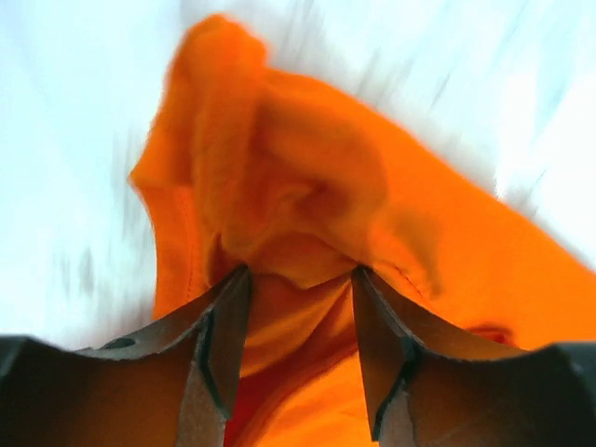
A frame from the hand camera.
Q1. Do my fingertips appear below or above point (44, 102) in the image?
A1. below

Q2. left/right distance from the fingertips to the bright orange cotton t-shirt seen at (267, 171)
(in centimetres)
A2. 1.1 centimetres to the left

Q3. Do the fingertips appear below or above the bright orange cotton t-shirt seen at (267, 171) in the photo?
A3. below

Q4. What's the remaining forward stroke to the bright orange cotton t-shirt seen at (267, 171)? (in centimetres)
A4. 1.4 centimetres

